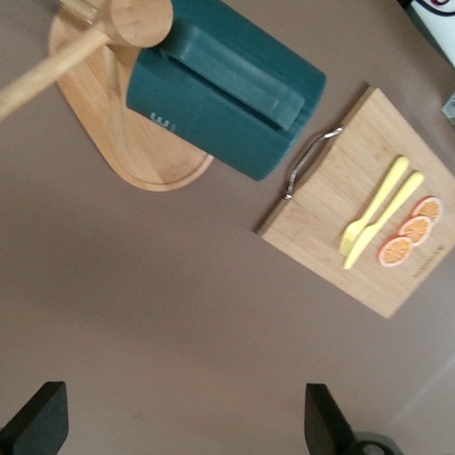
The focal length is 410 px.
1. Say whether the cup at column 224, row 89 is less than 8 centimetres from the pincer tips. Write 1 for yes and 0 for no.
0
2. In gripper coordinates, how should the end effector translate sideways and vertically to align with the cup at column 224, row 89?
right 1.6 centimetres and up 13.9 centimetres
